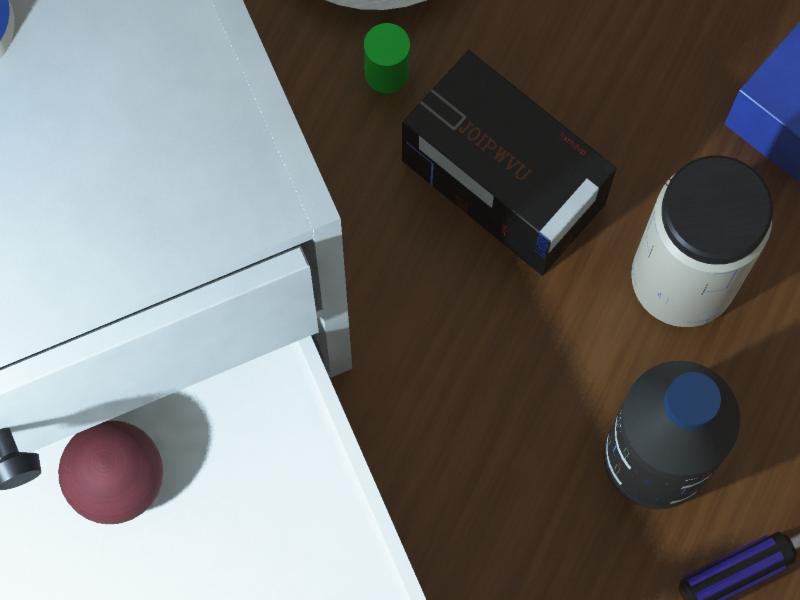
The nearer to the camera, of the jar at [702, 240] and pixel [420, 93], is the jar at [702, 240].
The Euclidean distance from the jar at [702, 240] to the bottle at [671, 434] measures 0.11m.
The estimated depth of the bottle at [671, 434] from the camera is 1.16m.
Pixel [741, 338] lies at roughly 1.32m from the camera.
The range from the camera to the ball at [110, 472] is 1.22m.
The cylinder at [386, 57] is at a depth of 1.32m.
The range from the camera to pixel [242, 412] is 1.29m.
